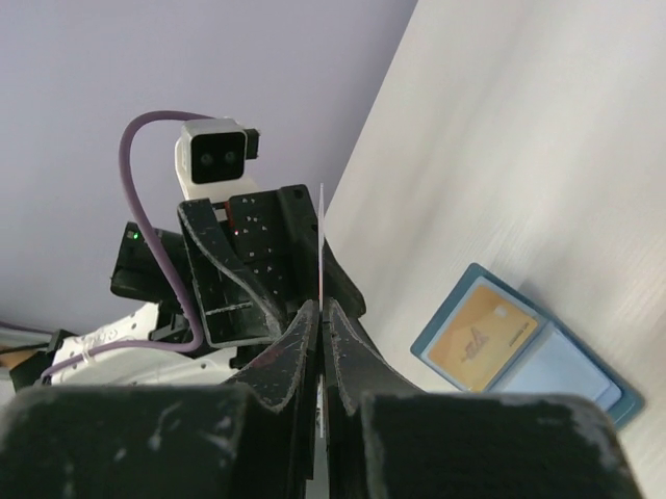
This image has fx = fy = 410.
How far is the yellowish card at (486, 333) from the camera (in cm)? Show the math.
Physical span ~ 8.2 cm
Edge pixels: (453, 378), (510, 302)
Span in pixels = sqrt((510 - 453)**2 + (378 - 302)**2) = 95 px
Distance from the camera = focal length * physical span / span in pixels = 410 * 8.2 / 95 = 35.4 cm
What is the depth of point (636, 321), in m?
0.268
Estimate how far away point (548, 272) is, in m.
0.332
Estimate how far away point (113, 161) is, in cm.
65.4
